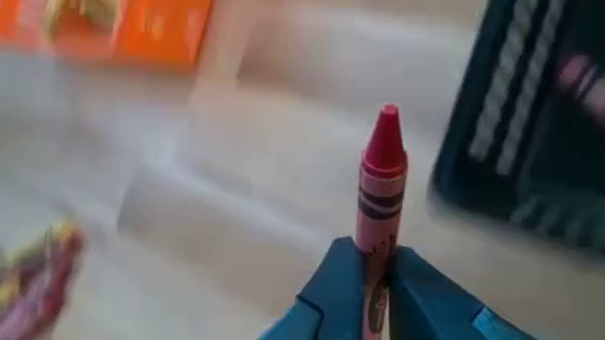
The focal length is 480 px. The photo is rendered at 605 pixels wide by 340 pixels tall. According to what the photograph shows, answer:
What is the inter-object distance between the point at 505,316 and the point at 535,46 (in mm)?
90

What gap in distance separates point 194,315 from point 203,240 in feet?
0.113

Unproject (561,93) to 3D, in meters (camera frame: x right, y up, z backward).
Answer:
(0.088, 0.026, -0.159)

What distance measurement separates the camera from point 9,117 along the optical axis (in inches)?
12.69

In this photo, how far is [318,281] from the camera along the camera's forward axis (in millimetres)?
84

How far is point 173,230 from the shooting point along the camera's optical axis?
24.0 centimetres

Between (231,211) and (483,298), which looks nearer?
(483,298)

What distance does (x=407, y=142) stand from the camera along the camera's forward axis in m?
0.187

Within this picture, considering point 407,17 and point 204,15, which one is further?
point 204,15

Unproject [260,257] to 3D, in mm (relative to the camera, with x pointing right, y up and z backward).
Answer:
(-18, -38, -213)

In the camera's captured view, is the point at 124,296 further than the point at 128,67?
No

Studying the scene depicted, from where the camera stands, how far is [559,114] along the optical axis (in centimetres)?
15.9

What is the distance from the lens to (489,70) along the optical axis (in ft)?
0.416

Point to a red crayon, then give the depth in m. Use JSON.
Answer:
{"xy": [376, 203], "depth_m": 0.088}

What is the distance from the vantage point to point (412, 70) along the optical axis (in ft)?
0.627

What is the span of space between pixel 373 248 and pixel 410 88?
110mm

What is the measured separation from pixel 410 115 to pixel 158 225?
0.136 meters

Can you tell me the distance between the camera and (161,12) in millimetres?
216
